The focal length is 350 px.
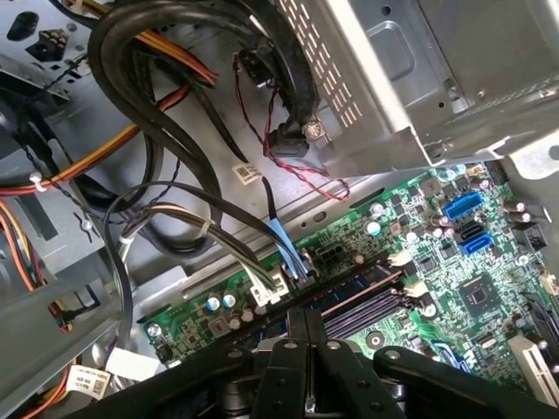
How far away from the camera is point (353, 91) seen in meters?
0.098

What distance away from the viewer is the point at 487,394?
0.084 m

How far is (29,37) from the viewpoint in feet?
0.520

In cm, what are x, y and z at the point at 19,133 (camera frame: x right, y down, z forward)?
(-12.8, -3.9, 16.7)

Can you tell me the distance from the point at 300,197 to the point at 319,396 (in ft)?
0.439

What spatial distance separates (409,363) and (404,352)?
0.010m

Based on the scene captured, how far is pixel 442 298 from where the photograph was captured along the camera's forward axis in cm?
21.7

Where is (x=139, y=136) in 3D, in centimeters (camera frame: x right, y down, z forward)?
(-8.9, -4.9, 21.8)

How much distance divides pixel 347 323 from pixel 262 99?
148 mm

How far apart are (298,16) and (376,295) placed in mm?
161

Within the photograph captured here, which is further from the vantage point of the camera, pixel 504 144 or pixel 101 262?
pixel 101 262

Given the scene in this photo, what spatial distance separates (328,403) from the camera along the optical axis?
9.8cm

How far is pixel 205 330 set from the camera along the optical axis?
0.214m

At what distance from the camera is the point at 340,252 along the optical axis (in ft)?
0.658

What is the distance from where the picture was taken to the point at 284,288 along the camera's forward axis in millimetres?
192

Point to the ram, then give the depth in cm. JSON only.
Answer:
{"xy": [354, 292], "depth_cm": 18.4}

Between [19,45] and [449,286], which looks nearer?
[19,45]

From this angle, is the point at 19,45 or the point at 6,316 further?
the point at 19,45
